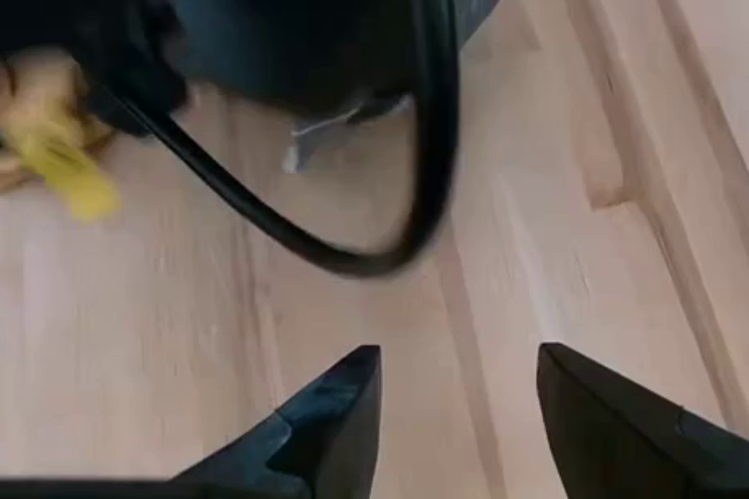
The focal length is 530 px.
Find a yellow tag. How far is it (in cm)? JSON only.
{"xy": [43, 143], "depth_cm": 28.4}
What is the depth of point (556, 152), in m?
0.291
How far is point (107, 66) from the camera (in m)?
0.167
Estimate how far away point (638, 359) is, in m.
0.263
